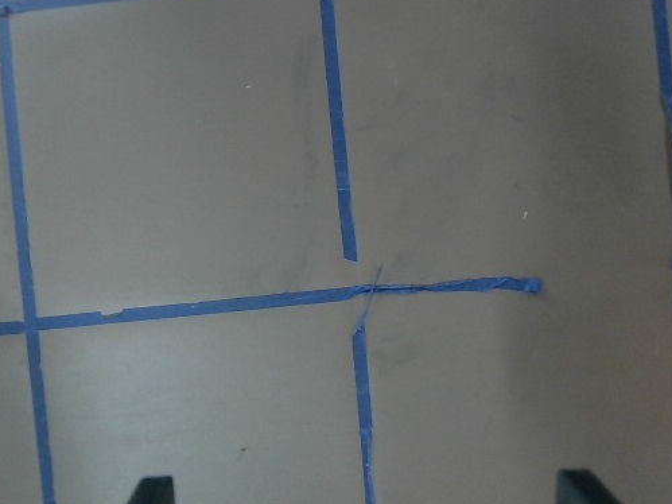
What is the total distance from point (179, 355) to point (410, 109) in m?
0.249

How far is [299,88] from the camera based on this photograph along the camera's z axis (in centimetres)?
46.0

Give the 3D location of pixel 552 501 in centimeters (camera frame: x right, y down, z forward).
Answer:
(16.0, 18.5, 46.6)

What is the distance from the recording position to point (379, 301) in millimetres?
463

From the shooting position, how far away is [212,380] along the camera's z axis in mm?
466

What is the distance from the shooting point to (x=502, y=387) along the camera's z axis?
1.522ft

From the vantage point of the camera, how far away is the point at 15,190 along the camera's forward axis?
0.460 m

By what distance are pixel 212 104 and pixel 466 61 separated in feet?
0.617

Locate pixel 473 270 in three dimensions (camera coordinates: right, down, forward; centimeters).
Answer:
(10.0, 1.3, 46.2)

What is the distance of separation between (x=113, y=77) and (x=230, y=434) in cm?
28.0

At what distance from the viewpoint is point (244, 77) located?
46.0 centimetres

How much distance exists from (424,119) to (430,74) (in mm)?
32

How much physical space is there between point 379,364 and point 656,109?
0.891 feet

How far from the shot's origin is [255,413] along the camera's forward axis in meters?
0.466

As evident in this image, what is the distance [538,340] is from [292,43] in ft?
0.923

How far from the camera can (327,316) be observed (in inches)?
18.26

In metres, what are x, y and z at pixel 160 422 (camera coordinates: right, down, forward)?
(-0.132, 0.129, 0.467)

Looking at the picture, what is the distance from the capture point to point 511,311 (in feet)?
1.518
